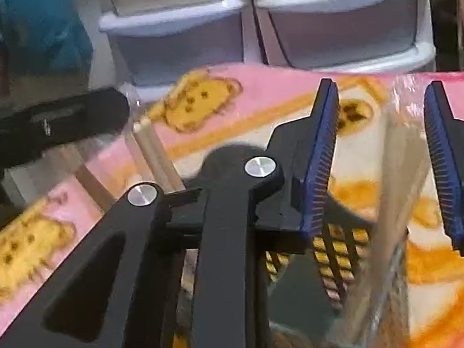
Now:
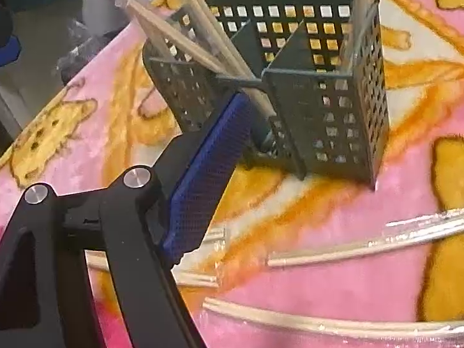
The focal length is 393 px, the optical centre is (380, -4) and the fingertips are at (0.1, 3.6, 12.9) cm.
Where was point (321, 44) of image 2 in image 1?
[330, 263]
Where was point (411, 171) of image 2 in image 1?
out of view
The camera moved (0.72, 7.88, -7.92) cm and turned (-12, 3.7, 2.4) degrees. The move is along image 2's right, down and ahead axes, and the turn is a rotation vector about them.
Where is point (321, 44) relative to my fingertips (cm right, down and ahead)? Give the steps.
Match in image 1: (330, 263)
Lens distortion: too large to triangulate
Depth ≈ 30.2 cm
Right of the camera = (x − centre x) × depth / focal length = (321 − 380) × 30.2 / 393 = -4.5 cm
Down from the camera = (y − centre y) × depth / focal length = (44 − (-4)) × 30.2 / 393 = 3.7 cm
Offset = (right, down, depth) − fingertips = (-4.5, 3.7, 30.2) − (0.1, 3.6, 12.9) = (-4.6, 0.1, 17.3) cm
Would closing now pinch that exact spot? no
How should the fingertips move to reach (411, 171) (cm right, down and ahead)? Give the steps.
Match in image 1: out of view, so can't triangulate
Depth ≈ 27.6 cm
Right of the camera ≈ 2.4 cm
Down from the camera ≈ 13.2 cm
Offset = (right, down, depth) − fingertips = (2.4, 13.2, 27.6) − (0.1, 3.6, 12.9) = (2.3, 9.6, 14.7) cm
Would closing now pinch that exact spot? no
